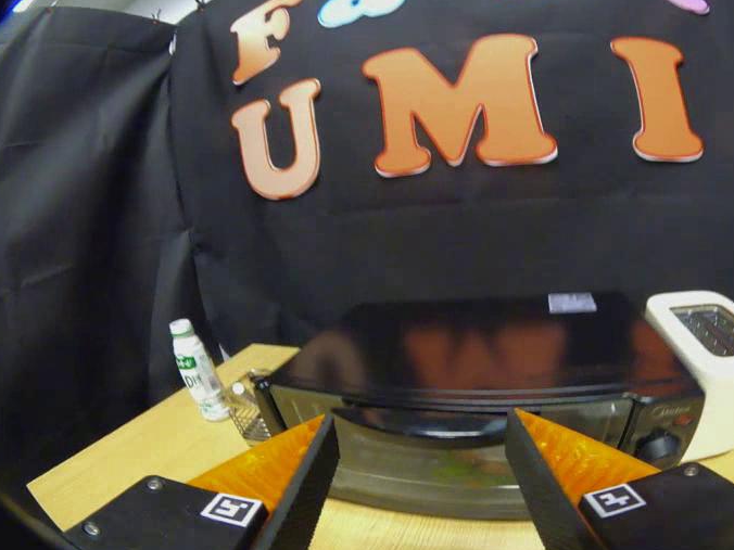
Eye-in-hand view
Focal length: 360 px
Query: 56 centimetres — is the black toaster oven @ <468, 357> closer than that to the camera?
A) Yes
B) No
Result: A
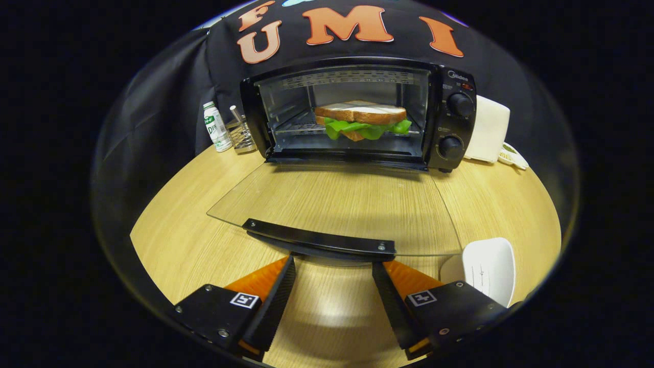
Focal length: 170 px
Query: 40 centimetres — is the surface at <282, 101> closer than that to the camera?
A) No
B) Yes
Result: B
